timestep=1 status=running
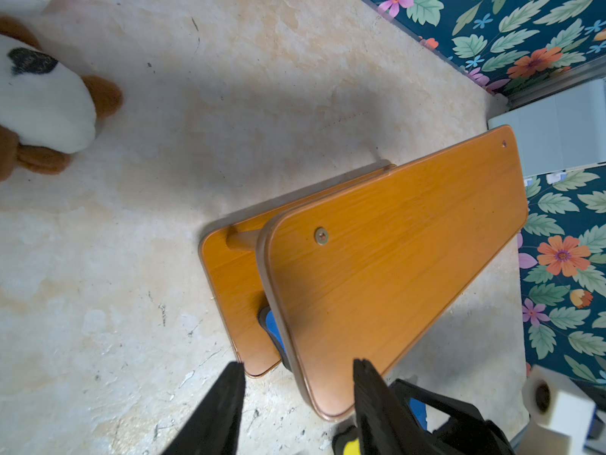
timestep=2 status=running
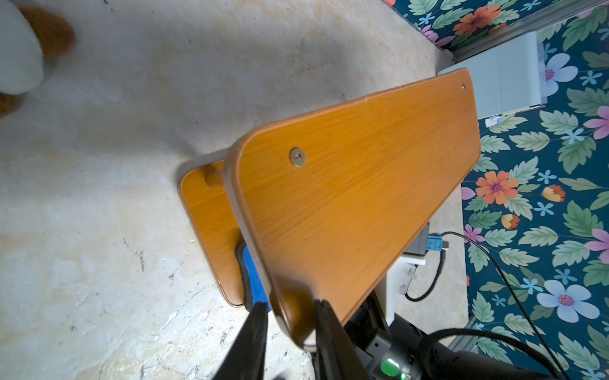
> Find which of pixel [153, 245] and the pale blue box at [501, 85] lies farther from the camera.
That would be the pale blue box at [501, 85].
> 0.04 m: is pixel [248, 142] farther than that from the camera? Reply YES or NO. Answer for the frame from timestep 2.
YES.
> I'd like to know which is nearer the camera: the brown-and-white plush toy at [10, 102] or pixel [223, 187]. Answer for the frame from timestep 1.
I'd say the brown-and-white plush toy at [10, 102].
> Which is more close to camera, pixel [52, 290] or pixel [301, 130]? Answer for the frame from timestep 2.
That's pixel [301, 130].
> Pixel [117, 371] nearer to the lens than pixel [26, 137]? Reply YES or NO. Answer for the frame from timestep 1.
NO.
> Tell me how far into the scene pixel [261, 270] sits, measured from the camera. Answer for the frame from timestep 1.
Close to 0.106 m.
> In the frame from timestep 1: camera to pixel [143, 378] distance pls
Close to 0.199 m.
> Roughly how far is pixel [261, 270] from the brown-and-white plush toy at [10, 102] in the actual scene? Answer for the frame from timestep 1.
It's about 0.178 m.
